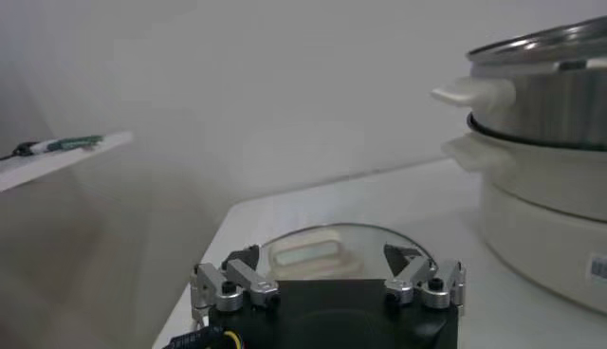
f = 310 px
| d_depth(the surface at [258, 85], the surface at [415, 202]) | 103 millimeters. |
| the surface at [468, 296] depth (from camera) | 304 millimeters. |
| the surface at [448, 64] depth (from camera) | 599 millimeters. |
| the surface at [185, 302] z distance from camera | 398 millimeters. |
| lens-to-surface at [399, 32] distance | 580 millimeters. |
| viewer distance to the surface at [360, 203] | 546 millimeters. |
